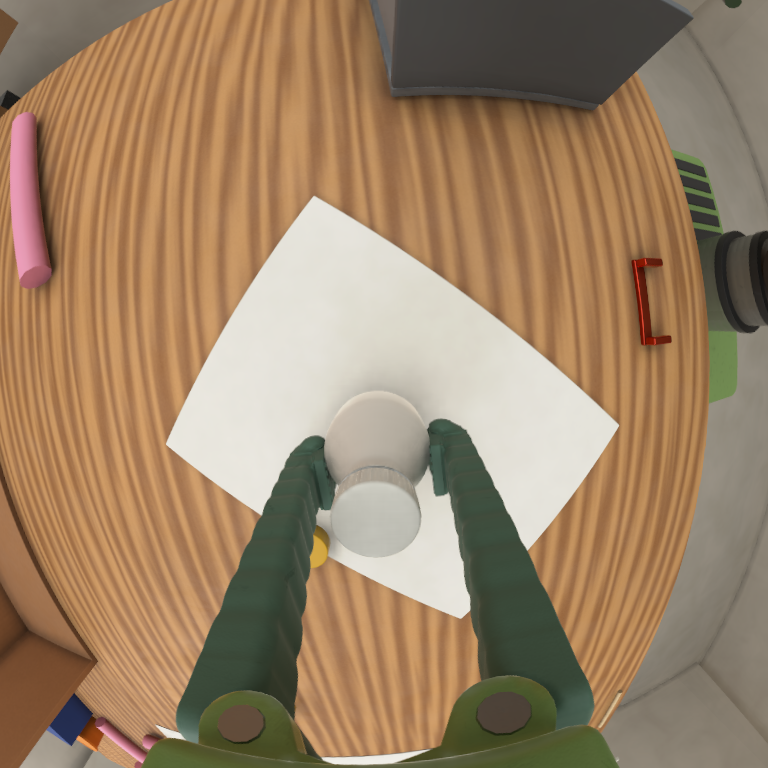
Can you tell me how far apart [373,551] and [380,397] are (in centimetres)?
9.9

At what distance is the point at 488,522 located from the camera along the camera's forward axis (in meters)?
0.11

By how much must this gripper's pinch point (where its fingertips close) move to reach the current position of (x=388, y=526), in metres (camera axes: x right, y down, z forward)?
(0.004, 0.003, -0.107)

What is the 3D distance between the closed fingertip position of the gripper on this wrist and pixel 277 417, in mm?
101

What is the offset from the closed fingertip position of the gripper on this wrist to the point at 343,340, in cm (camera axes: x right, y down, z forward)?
(-2.9, -8.4, 4.3)

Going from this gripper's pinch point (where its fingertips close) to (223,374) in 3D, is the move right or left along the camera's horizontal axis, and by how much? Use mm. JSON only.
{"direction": "left", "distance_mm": 133}

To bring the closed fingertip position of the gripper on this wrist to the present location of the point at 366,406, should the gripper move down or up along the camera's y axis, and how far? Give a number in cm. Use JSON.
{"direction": "up", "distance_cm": 3.8}

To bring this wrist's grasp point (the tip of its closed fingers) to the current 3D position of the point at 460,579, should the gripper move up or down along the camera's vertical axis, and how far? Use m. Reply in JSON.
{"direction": "down", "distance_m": 0.143}

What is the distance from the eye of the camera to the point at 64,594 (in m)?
0.31

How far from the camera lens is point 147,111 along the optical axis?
236 mm

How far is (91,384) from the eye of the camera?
27.4cm

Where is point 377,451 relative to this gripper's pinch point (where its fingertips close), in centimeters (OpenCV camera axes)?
(-0.1, -1.9, -7.2)

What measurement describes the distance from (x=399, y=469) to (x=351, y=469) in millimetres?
21

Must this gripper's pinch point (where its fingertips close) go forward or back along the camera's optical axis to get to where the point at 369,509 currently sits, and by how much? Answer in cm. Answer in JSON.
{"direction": "back", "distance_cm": 10.8}

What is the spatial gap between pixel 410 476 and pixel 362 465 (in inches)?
1.03

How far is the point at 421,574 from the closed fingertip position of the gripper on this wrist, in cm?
15.6

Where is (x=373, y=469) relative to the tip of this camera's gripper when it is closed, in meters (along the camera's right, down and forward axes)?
(-0.002, -0.017, -0.097)

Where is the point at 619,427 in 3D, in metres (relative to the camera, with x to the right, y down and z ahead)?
(0.232, 0.043, 0.288)

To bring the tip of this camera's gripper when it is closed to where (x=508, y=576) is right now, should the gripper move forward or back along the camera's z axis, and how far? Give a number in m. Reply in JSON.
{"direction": "back", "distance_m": 0.150}

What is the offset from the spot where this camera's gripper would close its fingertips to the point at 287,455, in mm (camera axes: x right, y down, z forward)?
(-79, 10, 54)
